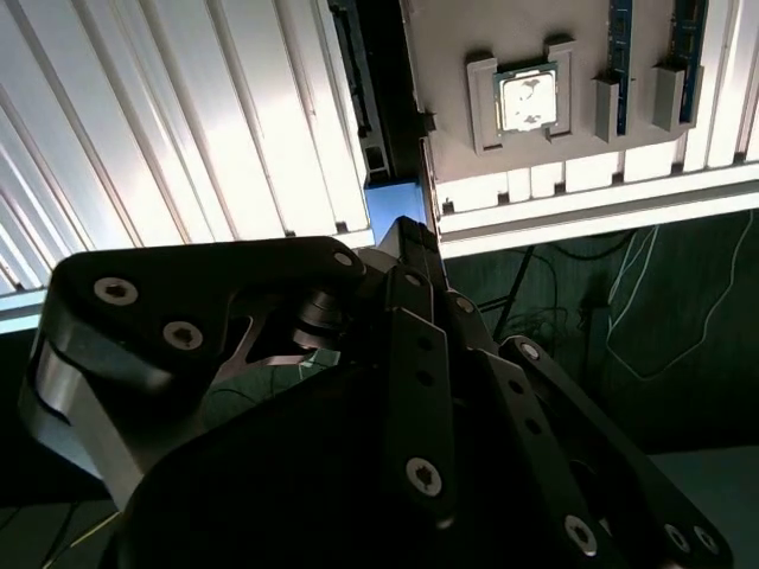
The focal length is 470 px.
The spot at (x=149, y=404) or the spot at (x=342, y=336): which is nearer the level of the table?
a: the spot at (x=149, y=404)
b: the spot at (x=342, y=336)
b
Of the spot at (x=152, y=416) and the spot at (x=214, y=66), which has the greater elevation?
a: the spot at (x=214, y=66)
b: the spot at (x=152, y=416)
b
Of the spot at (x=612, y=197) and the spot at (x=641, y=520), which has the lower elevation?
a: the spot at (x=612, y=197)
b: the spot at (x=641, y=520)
a
